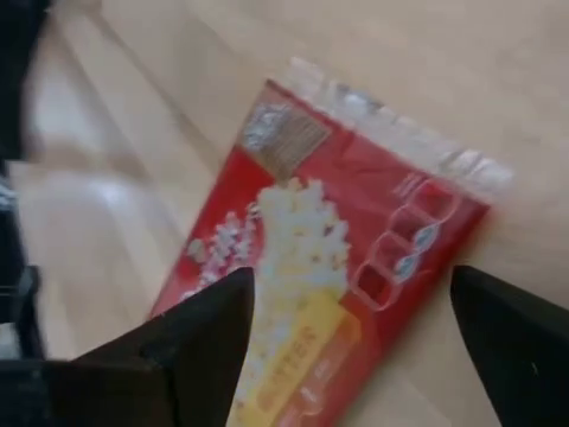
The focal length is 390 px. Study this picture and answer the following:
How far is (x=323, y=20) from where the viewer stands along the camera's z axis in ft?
0.529

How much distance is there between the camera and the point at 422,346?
11.3 centimetres

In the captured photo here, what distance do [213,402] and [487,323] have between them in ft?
0.202

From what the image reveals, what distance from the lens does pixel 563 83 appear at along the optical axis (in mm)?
97

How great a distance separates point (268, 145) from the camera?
0.538 ft

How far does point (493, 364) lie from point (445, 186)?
0.051m

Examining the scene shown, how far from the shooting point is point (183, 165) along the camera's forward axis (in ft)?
0.717

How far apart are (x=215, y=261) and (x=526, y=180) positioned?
0.126m

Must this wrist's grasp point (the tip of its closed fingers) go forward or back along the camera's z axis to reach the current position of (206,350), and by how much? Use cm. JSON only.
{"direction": "back", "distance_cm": 3.5}

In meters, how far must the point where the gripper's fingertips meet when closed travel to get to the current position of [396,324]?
0.023

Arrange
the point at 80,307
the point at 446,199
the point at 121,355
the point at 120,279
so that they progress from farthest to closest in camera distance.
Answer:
the point at 80,307, the point at 120,279, the point at 446,199, the point at 121,355

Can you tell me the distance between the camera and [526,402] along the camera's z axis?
0.231 feet

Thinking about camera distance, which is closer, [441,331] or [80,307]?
[441,331]

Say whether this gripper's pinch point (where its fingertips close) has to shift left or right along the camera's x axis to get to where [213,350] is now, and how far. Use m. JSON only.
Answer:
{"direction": "left", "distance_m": 0.033}

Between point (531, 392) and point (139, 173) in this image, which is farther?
point (139, 173)

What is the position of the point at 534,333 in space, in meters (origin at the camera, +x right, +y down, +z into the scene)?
(0.047, 0.023, 0.068)

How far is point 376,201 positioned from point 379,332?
0.137ft

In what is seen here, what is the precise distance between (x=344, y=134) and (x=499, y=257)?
68 mm

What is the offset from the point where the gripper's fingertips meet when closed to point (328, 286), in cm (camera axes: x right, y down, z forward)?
(-0.4, 0.6, 2.2)

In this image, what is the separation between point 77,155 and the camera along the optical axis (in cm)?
33.5

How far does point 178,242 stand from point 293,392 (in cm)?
10.8

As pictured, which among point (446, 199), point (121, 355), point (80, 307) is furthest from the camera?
point (80, 307)

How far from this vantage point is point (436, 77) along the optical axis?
12.2cm

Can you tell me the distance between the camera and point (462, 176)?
112mm

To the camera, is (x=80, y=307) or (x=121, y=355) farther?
(x=80, y=307)

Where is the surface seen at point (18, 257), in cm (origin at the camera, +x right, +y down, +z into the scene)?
(-27.0, 4.5, 40.9)

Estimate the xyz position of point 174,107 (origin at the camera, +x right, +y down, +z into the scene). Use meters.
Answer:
(-0.065, -0.063, 0.235)
